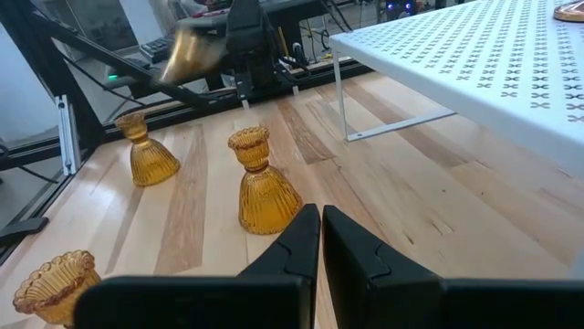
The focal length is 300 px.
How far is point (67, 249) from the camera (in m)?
0.327
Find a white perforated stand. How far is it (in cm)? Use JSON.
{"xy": [484, 54], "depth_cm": 19.2}
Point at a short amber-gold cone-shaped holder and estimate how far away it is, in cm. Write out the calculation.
Pixel: (270, 200)
Edges: (258, 127), (274, 232)
Span in pixels = √((274 - 258)² + (232 - 127)²) = 106 px
Real span ≈ 10.0 cm
Distance from the camera = focal length × real span / span in pixels = 300 × 10.0 / 106 = 28.3 cm
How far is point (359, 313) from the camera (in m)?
0.064
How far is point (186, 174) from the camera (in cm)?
42.0
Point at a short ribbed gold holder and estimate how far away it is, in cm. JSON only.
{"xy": [53, 287], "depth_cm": 15.7}
